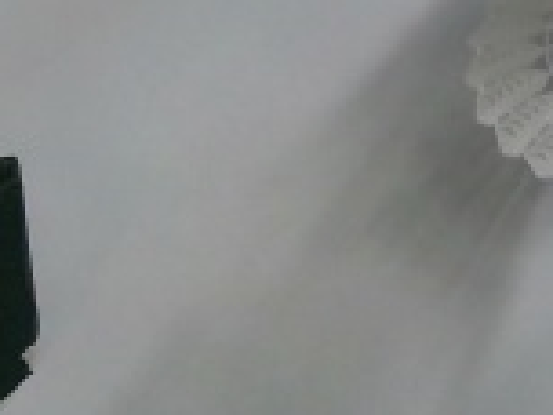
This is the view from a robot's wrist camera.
Q: Say which is nearer to the lens: point (518,380) or point (307,63). Answer in a sentence.
A: Point (518,380) sits closer.
Q: Say which is nearer to the lens: point (212,38) or point (540,274). Answer in a sentence.
A: Point (540,274) sits closer.
Q: Say which is nearer to the lens: point (147,405) or point (241,67). Answer in a sentence.
A: Point (147,405) sits closer.
Q: please estimate depth for point (431,89)
A rough figure will do. Answer in a sentence.
A: It's 35 centimeters away.
Q: If you measured straight from point (241,67) to point (518,380) with a ruler, what would you get? A rough figure will do. Tell me briefly.
A: Best guess: 19 centimeters.
Q: Give me the direct distance from point (307,63) to point (540,274). A rough figure will do. Answer in a sentence.
A: My estimate is 15 centimeters.
